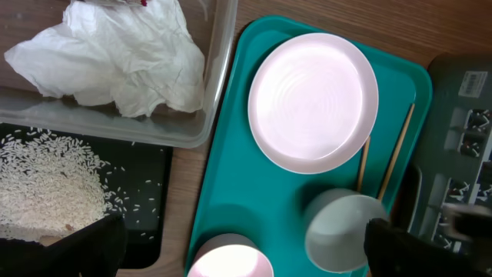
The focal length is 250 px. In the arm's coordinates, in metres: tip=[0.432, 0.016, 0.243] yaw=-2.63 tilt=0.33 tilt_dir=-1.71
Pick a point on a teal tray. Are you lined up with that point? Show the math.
Teal tray: pixel (257, 195)
Going straight down, the gripper lands at: (207, 129)
Error right in the image ≈ 0.070 m
Error up in the image ≈ -0.099 m
Image right, in the arm's axes = (cos(yaw), sin(yaw)) = (cos(-2.63), sin(-2.63)) = (-0.872, -0.490)
Image up, in the arm's axes = (-sin(yaw), cos(yaw)) = (0.490, -0.872)
Move = error right · image right + error up · image up = 0.070 · (-0.872, -0.490) + (-0.099) · (0.490, -0.872) = (-0.110, 0.052) m
Target = tip + move = (0.432, 0.016) + (-0.110, 0.052) = (0.322, 0.068) m
Length of the move = √((-0.110)² + 0.052²) = 0.122 m
Lined up (within 0.02 m)? 0.122 ≥ 0.02, so no
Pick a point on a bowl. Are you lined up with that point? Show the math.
Bowl: pixel (340, 211)
Going straight down, the gripper lands at: (207, 129)
Error right in the image ≈ 0.184 m
Error up in the image ≈ -0.115 m
Image right, in the arm's axes = (cos(yaw), sin(yaw)) = (cos(-2.63), sin(-2.63)) = (-0.872, -0.490)
Image up, in the arm's axes = (-sin(yaw), cos(yaw)) = (0.490, -0.872)
Move = error right · image right + error up · image up = 0.184 · (-0.872, -0.490) + (-0.115) · (0.490, -0.872) = (-0.217, 0.010) m
Target = tip + move = (0.432, 0.016) + (-0.217, 0.010) = (0.215, 0.026) m
Length of the move = √((-0.217)² + 0.010²) = 0.217 m
Lined up (within 0.02 m)? 0.217 ≥ 0.02, so no
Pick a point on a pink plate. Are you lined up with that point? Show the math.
Pink plate: pixel (313, 103)
Going straight down, the gripper lands at: (207, 129)
Error right in the image ≈ 0.145 m
Error up in the image ≈ 0.036 m
Image right, in the arm's axes = (cos(yaw), sin(yaw)) = (cos(-2.63), sin(-2.63)) = (-0.872, -0.490)
Image up, in the arm's axes = (-sin(yaw), cos(yaw)) = (0.490, -0.872)
Move = error right · image right + error up · image up = 0.145 · (-0.872, -0.490) + 0.036 · (0.490, -0.872) = (-0.109, -0.102) m
Target = tip + move = (0.432, 0.016) + (-0.109, -0.102) = (0.323, -0.086) m
Length of the move = √((-0.109)² + (-0.102)²) = 0.149 m
Lined up (within 0.02 m)? 0.149 ≥ 0.02, so no
